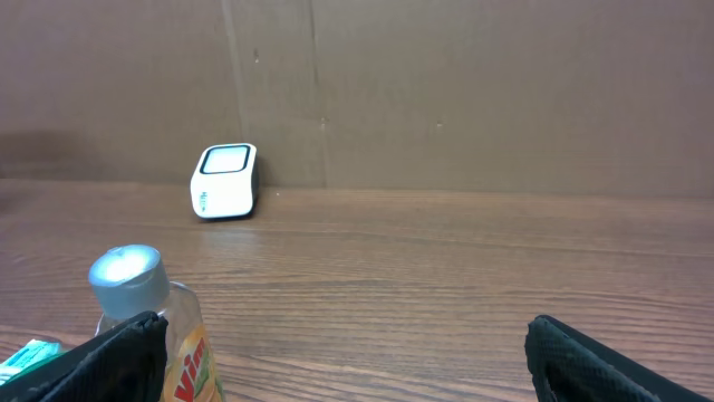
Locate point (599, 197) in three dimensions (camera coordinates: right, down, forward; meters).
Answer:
(0.392, -0.004, 0.573)

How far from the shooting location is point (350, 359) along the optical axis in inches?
12.30

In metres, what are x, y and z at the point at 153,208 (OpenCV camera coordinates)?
(-0.340, 0.015, 0.611)

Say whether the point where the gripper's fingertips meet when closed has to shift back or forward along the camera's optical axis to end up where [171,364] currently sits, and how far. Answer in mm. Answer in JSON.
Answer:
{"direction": "forward", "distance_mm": 90}

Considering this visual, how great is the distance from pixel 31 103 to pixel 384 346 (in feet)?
2.69

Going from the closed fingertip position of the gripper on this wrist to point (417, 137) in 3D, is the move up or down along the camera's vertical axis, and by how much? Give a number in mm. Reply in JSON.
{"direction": "up", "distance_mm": 136}

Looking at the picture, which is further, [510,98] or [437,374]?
[510,98]

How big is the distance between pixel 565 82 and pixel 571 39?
5.7cm

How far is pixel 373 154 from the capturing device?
618 millimetres

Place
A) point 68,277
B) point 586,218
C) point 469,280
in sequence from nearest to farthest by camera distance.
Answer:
point 469,280 < point 68,277 < point 586,218

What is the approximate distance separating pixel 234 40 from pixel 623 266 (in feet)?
2.05

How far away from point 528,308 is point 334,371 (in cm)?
20.1

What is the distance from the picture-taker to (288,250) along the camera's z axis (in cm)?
47.3

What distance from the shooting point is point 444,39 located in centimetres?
52.9

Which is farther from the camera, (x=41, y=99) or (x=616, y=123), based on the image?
(x=41, y=99)

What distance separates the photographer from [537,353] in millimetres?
92

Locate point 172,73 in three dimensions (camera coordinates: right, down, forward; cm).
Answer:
(-31.5, -21.9, 62.3)

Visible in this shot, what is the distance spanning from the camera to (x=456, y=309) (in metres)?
0.36

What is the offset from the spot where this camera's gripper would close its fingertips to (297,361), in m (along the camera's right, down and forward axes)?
(-0.049, 0.105, 0.218)

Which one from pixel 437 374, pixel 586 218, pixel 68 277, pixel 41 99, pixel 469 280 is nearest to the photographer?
pixel 437 374

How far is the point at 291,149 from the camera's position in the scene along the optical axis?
640 mm

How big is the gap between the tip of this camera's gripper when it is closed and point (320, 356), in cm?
24.6

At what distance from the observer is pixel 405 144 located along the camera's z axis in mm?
601

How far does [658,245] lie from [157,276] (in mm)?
549

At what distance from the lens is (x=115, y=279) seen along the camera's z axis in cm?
16.5

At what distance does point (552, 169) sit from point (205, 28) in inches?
23.72

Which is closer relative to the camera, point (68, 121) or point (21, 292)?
point (21, 292)
